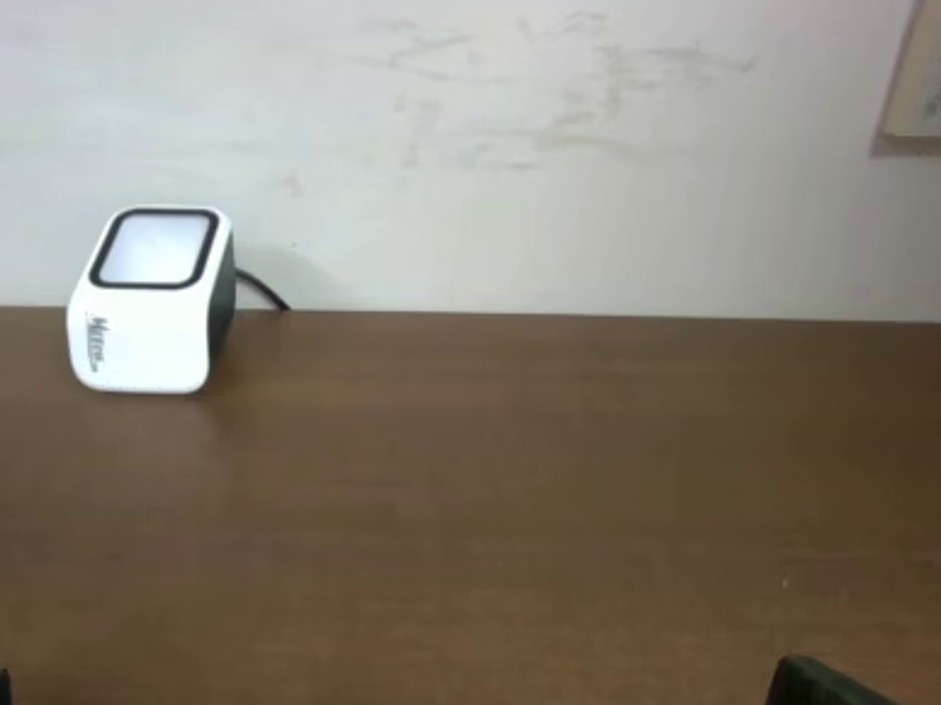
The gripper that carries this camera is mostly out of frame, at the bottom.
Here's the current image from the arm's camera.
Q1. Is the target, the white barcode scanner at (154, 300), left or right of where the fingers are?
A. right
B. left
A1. B

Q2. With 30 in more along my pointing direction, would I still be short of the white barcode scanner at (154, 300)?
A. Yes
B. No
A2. B

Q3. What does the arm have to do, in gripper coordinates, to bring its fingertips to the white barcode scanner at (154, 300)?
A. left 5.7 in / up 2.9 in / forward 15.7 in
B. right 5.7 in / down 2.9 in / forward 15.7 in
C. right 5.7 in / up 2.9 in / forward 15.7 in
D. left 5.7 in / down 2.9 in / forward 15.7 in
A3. D

